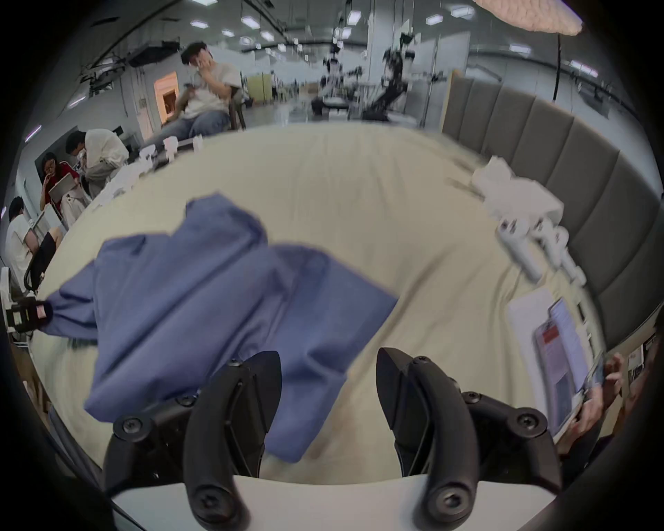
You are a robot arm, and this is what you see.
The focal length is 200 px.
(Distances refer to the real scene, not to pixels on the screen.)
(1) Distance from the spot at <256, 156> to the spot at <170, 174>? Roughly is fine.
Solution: Close to 0.31 meters.
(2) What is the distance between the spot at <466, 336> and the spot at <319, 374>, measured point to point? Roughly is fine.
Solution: Best guess: 0.15 meters.
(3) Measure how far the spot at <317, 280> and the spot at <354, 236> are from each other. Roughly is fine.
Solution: Around 0.08 meters.
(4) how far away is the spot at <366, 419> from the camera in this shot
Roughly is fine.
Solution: The spot at <366, 419> sits about 0.13 meters away.
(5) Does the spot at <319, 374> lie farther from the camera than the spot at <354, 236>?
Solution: no
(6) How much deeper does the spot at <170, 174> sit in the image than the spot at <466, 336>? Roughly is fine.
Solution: The gap is 0.27 meters.
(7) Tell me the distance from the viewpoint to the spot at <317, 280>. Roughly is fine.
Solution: Estimated at 0.21 meters.
